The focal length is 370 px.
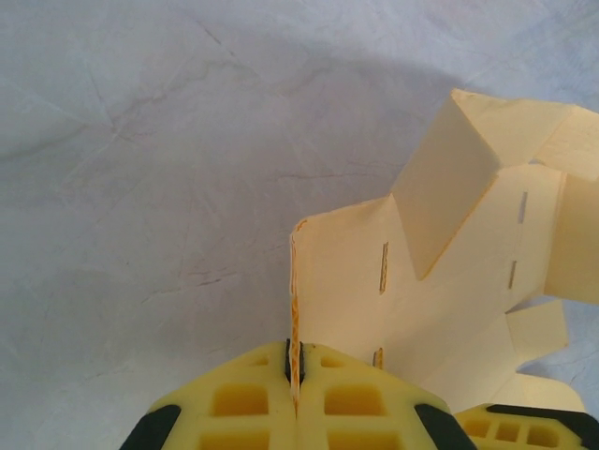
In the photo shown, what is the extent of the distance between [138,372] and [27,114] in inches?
3.97

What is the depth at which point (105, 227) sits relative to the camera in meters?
0.14

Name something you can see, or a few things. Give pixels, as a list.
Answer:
- paper box (449, 272)

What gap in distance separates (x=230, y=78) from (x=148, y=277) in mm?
100

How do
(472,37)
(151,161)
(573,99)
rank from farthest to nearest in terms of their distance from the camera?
(573,99) → (472,37) → (151,161)

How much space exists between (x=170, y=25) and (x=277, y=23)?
0.195 feet

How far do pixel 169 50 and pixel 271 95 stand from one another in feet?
0.17

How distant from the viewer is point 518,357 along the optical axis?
202 mm

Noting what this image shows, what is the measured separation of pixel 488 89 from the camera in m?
0.30

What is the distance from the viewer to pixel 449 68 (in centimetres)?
27.3

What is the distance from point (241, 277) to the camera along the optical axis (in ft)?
0.53

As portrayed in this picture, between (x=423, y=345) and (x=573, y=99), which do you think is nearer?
(x=423, y=345)

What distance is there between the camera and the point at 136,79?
5.99 inches

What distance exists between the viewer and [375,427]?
56mm

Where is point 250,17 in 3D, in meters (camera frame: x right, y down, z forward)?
(-0.023, -0.107, 0.188)

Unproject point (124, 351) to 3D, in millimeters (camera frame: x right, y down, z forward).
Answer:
(-62, 45, 132)

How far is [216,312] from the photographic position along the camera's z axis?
0.15 meters
